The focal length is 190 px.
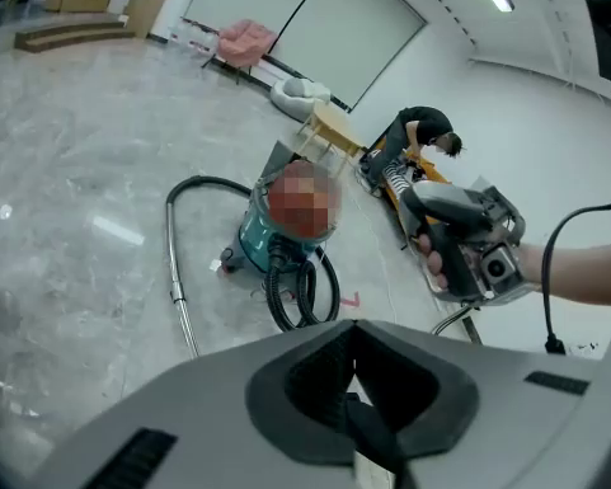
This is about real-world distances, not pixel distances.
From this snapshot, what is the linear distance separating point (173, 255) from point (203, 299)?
205 mm

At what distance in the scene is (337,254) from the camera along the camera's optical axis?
45.94 inches

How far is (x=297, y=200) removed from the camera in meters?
0.583

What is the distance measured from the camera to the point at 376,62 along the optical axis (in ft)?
7.284

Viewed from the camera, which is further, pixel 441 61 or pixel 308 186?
pixel 441 61

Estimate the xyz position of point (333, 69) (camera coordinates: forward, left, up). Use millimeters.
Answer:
(2418, -313, 2864)

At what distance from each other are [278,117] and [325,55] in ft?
5.199

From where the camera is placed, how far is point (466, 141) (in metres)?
1.690

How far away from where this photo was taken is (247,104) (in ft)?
6.180

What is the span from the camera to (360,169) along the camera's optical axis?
235.3cm

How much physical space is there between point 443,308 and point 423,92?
3504 mm

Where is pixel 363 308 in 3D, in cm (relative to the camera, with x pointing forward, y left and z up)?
(99.8, -30.9, -35.5)

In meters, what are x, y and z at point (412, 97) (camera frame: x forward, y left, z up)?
(2.455, -1.754, 2.607)

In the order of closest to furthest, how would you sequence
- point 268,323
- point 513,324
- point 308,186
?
point 308,186
point 268,323
point 513,324

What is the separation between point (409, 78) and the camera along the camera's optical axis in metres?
2.224

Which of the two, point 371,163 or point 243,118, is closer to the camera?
point 243,118

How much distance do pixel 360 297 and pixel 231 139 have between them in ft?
4.691

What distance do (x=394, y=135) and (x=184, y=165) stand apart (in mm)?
1925

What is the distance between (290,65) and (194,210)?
3160 millimetres

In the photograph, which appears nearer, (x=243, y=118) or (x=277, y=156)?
(x=277, y=156)

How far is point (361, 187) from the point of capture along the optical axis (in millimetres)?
2043

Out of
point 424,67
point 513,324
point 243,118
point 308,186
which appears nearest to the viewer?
point 308,186

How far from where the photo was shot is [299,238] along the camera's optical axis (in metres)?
0.610
